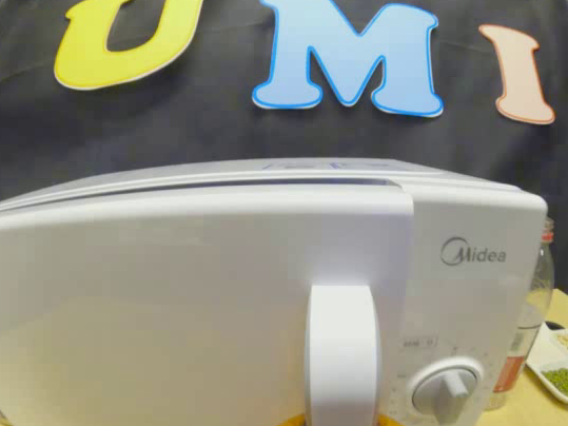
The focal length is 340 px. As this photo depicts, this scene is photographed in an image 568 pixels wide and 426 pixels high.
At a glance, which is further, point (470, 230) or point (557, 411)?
point (557, 411)

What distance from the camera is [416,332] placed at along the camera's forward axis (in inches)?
5.57

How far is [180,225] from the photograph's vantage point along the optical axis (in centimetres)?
11.4

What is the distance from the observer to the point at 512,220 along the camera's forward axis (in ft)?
0.411

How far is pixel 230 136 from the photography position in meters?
0.596

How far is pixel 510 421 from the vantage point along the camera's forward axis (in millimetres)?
226

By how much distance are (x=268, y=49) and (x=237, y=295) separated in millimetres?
608

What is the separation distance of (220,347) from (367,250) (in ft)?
0.239

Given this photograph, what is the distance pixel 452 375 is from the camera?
140 mm

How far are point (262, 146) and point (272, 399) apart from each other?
532 millimetres

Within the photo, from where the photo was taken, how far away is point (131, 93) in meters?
0.558

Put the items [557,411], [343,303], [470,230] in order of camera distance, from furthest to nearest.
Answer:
[557,411] > [470,230] > [343,303]

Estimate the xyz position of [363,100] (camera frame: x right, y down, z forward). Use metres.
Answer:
(0.139, -0.249, 0.600)

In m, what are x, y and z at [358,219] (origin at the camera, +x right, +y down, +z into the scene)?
(0.025, 0.002, 0.110)

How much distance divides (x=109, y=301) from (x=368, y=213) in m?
0.111

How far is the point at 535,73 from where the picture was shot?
584mm

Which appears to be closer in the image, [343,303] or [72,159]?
[343,303]

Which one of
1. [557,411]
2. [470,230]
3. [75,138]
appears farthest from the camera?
[75,138]

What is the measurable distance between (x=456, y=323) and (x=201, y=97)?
588 millimetres

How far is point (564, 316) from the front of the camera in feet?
1.326

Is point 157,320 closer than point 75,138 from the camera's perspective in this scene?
Yes

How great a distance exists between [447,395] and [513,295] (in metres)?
0.072

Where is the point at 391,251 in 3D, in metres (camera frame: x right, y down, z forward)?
(0.037, 0.015, 0.111)
